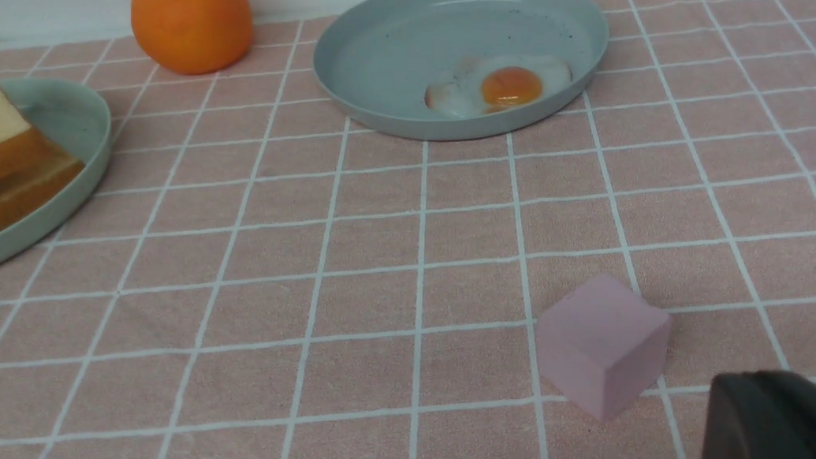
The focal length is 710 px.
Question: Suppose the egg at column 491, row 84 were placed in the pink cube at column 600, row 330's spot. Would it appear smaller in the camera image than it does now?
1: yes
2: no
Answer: 2

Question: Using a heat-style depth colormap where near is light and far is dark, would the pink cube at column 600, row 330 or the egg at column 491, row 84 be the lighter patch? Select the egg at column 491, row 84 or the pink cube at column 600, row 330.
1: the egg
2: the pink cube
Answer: 2

